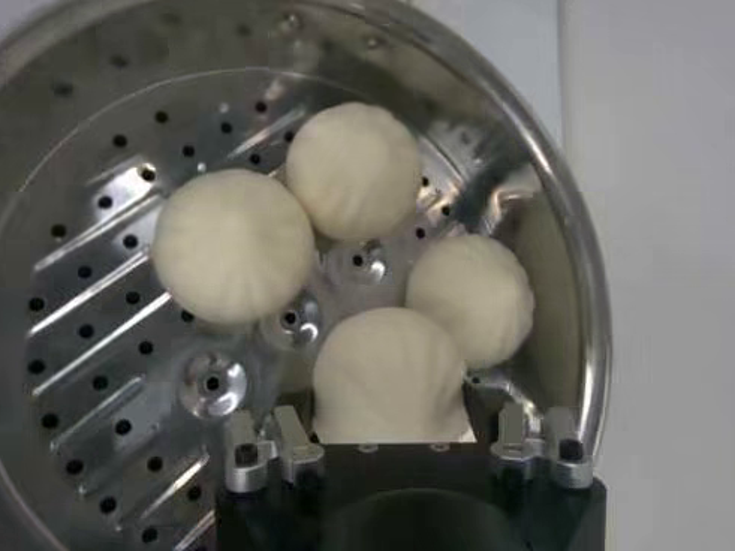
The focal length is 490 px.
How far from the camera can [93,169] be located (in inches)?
9.68

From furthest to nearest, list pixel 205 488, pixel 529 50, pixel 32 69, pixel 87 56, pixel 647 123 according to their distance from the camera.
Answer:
pixel 529 50
pixel 647 123
pixel 205 488
pixel 87 56
pixel 32 69

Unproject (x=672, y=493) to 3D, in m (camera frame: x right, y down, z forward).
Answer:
(0.244, 0.173, 0.385)

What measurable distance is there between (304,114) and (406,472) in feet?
0.698

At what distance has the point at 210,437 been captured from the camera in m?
0.240

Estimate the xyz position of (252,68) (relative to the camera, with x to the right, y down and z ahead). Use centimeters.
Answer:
(-6.3, -11.4, 27.4)

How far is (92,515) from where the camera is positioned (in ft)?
0.702

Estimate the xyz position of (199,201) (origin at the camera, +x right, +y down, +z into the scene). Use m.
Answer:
(-0.073, -0.032, 0.216)

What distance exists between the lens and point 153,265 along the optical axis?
0.810 feet

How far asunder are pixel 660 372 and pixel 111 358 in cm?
41.4

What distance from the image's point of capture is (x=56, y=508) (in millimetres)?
208

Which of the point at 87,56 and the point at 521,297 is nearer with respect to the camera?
the point at 87,56

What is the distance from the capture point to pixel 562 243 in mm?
265

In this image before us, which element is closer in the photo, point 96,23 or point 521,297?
point 96,23

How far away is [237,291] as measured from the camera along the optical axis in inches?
8.61

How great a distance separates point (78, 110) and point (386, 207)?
15.6 centimetres

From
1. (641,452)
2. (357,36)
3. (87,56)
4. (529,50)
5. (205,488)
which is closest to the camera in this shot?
(87,56)

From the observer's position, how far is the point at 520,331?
10.32 inches

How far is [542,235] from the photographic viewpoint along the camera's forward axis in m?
0.275

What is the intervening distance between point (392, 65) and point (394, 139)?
1.91 inches

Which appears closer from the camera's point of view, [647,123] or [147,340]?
[147,340]

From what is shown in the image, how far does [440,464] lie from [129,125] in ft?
0.735

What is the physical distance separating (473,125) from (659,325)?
0.901 feet
